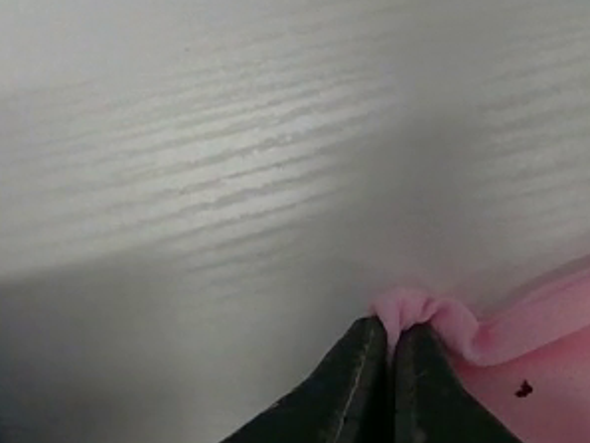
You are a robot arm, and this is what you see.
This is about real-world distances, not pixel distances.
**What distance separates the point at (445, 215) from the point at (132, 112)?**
Around 6.1 cm.

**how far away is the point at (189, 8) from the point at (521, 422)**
Around 10.0 cm.

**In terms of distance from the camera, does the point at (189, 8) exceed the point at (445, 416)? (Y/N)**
Y.

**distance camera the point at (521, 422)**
Around 14.6 cm.

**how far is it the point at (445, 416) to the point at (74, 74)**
Around 9.7 cm.

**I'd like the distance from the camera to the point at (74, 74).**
Around 15.2 cm.

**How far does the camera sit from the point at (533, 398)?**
Around 14.5 cm.

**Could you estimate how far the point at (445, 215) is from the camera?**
Around 14.5 cm.

